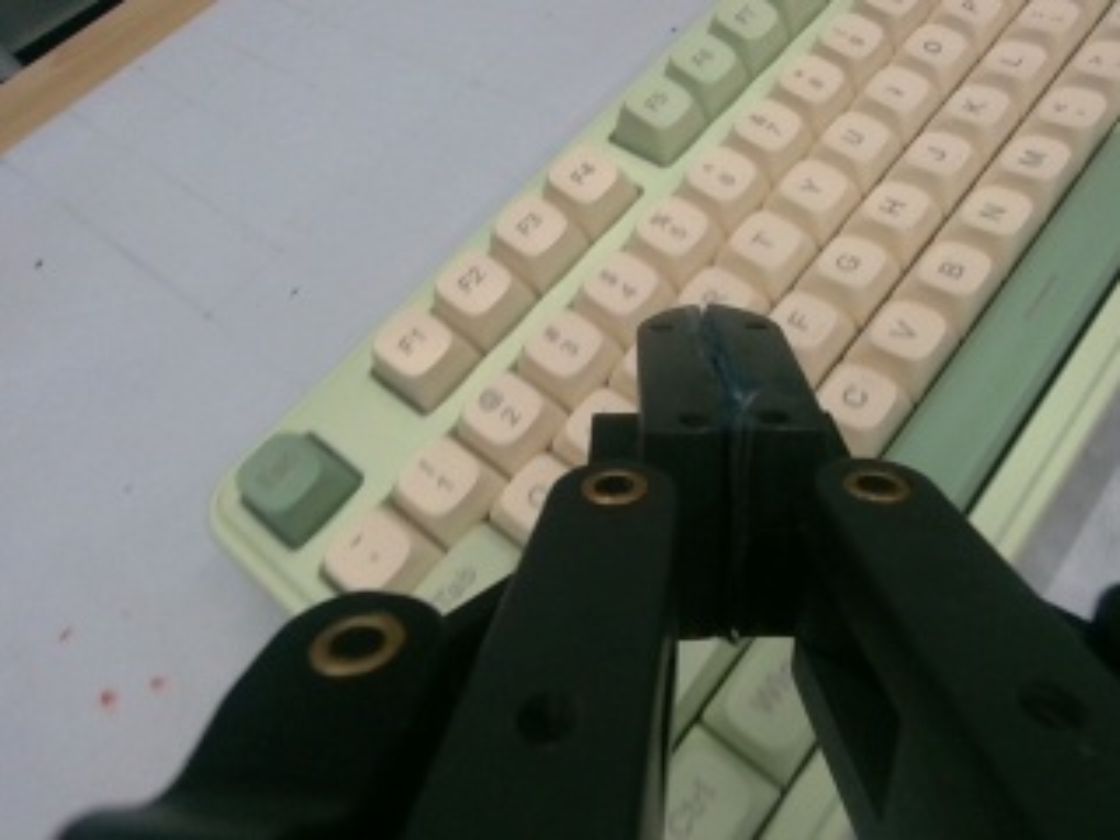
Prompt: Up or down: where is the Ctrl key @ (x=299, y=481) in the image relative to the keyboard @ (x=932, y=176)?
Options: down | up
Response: down

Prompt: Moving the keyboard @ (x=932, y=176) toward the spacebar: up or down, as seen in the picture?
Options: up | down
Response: down

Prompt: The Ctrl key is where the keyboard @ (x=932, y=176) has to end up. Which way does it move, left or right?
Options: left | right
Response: left

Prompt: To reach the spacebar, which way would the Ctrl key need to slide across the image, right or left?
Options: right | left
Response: right

